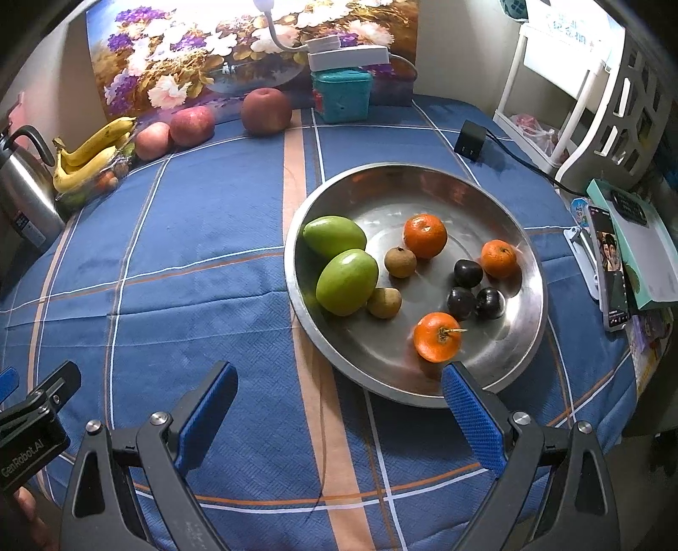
Is pixel (196, 149) nearer to the camera than pixel (490, 289), or the other way round? Return JSON. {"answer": "pixel (490, 289)"}
i need the depth for pixel (267, 176)
Use mm. Return JSON. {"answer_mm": 279}
Who is nearer to the camera, pixel (337, 430) or pixel (431, 121)? Return JSON. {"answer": "pixel (337, 430)"}
If I'm looking through this camera, how far away is pixel (433, 384)? Use mm. Return JSON. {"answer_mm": 171}
Find the distance between pixel (232, 336) and the camera. Use mm. Return JSON. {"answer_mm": 194}
What is the direct line distance between pixel (196, 149) and pixel (232, 336)? Use mm. Return JSON. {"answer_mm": 314}
